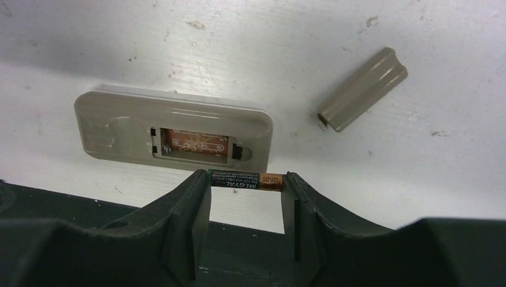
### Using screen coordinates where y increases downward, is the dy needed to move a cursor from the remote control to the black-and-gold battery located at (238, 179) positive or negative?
positive

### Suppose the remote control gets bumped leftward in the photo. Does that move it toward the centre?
no

